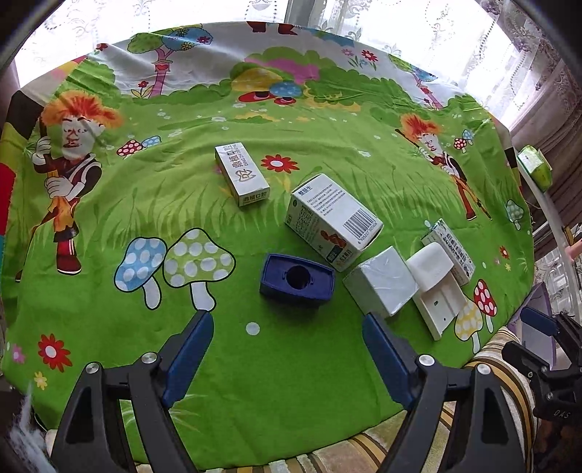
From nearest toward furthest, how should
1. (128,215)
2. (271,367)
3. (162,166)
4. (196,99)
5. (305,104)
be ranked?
1. (271,367)
2. (128,215)
3. (162,166)
4. (196,99)
5. (305,104)

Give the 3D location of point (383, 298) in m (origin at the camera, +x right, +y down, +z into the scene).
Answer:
(0.067, 0.033, 0.144)

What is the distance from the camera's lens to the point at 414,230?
0.735 ft

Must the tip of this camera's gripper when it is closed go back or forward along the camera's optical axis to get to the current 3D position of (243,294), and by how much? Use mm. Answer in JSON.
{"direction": "forward", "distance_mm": 32}

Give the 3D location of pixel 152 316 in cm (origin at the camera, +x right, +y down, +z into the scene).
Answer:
(-9.8, 4.7, 13.8)

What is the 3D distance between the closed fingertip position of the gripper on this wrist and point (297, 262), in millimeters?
37

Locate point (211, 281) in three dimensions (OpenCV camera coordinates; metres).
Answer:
(-0.056, 0.023, 0.161)

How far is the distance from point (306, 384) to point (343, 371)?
0.099 feet

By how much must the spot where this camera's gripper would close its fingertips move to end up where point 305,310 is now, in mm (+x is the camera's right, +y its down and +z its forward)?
(14, 10, 34)

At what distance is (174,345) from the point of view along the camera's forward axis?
0.08 m

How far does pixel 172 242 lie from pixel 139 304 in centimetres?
5.8

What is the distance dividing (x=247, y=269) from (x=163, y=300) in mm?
70

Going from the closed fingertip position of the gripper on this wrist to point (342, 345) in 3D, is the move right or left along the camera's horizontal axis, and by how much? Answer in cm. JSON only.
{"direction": "right", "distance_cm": 4.2}

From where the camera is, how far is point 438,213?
9.80 inches

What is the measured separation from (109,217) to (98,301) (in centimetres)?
8.6

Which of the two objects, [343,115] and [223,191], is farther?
[343,115]

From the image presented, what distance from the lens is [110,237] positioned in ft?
0.51

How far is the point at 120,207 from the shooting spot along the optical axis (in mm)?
174

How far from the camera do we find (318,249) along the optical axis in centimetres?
18.4

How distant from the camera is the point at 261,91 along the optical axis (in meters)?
0.30

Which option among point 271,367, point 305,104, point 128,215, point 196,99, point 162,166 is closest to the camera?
point 271,367

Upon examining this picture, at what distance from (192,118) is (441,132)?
19.01 inches

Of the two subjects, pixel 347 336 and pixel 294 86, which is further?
pixel 294 86

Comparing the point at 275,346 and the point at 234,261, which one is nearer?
the point at 275,346

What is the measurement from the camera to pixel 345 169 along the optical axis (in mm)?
249

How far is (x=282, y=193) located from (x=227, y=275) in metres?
0.10

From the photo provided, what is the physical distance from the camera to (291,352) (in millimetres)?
149
